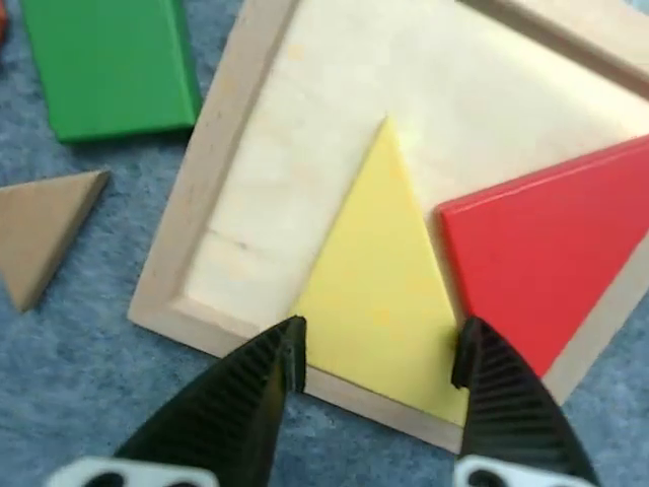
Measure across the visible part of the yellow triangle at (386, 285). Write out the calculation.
Physical size ~ 3.9 cm
Opposite edges: (301, 314), (439, 269)
Apparent size = sqrt((439 - 301)**2 + (314 - 269)**2) = 145 px
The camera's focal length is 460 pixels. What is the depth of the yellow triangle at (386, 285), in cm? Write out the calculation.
Distance from the camera = focal length * physical size / apparent size = 460 * 3.9 / 145 = 12.4 cm
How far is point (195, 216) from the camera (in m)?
0.11
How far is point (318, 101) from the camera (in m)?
0.11
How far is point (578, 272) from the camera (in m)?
0.12
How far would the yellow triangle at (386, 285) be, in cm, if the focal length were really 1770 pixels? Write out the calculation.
Distance from the camera = focal length * physical size / apparent size = 1770 * 3.9 / 145 = 47.6 cm
